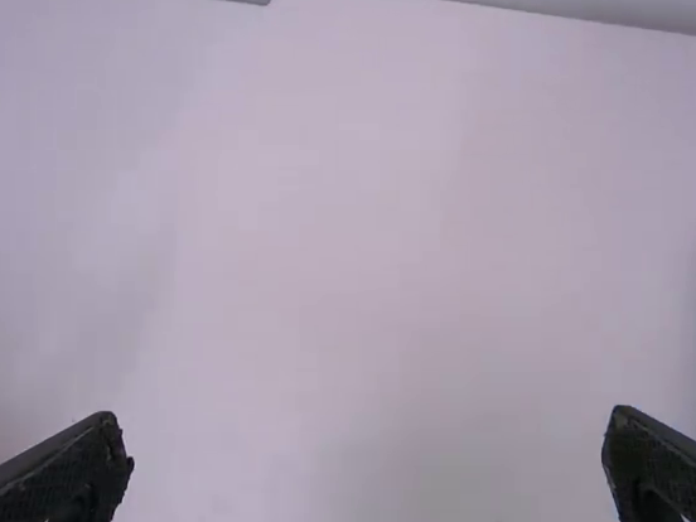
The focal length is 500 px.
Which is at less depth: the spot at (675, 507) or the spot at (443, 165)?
spot at (675, 507)

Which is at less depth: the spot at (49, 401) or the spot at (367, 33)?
spot at (49, 401)

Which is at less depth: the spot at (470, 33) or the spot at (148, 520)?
spot at (148, 520)

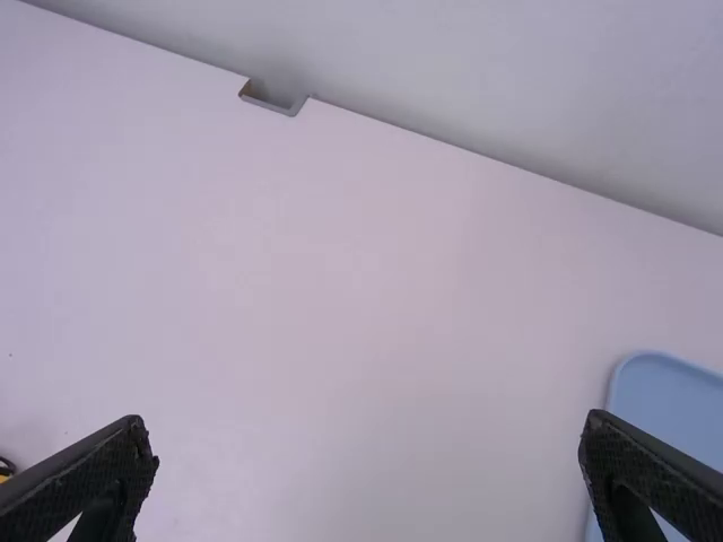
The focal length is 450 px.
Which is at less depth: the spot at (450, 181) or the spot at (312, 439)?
spot at (312, 439)

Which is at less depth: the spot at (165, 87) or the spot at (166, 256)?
spot at (166, 256)

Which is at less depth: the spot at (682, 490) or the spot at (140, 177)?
spot at (682, 490)

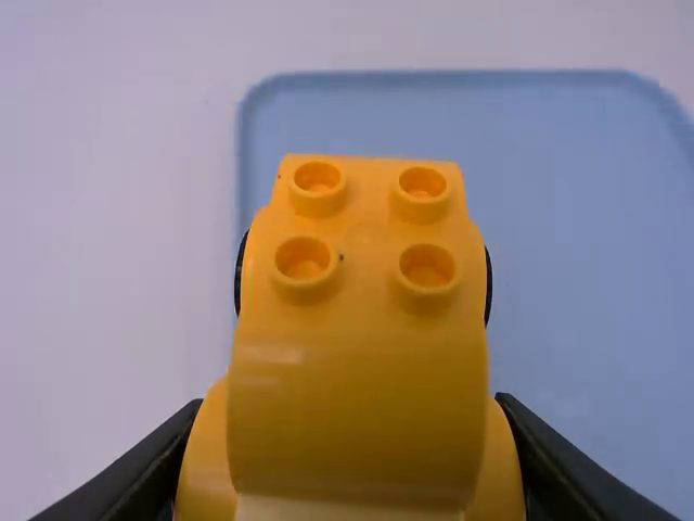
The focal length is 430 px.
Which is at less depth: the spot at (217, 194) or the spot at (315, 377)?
spot at (315, 377)

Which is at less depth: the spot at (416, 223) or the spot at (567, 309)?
spot at (416, 223)

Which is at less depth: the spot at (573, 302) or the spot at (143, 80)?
spot at (573, 302)

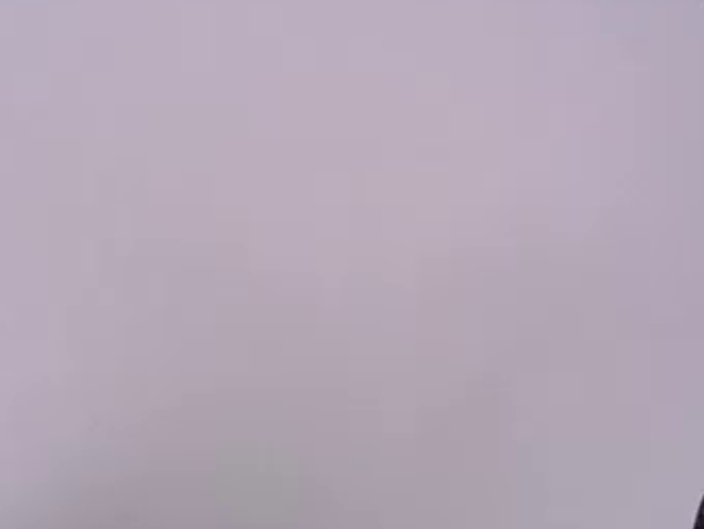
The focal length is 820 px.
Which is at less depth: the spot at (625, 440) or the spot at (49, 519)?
spot at (49, 519)

